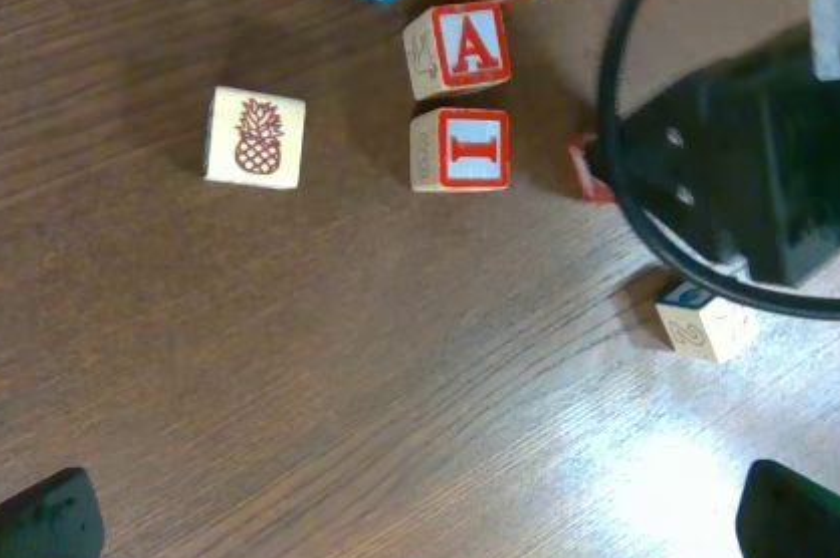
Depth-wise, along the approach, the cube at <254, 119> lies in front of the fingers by 5.9 in.
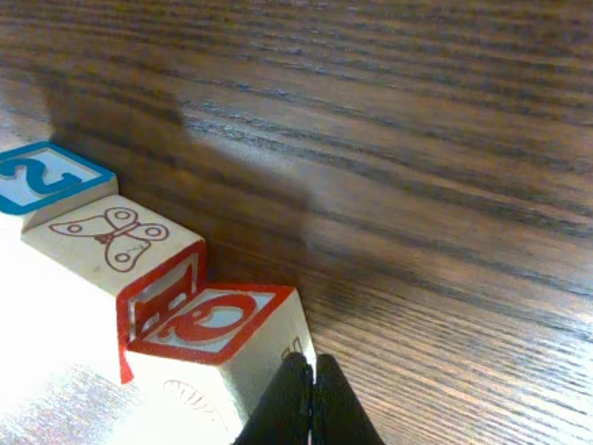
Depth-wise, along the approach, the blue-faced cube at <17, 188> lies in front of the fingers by 1.1 in.
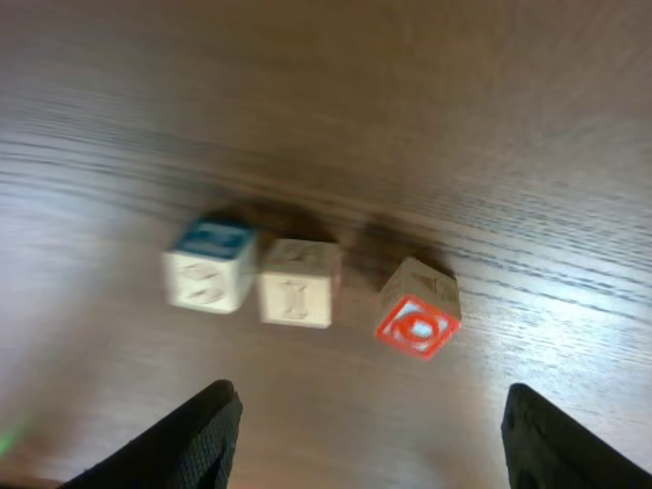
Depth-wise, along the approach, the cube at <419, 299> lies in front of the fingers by 3.4 in.
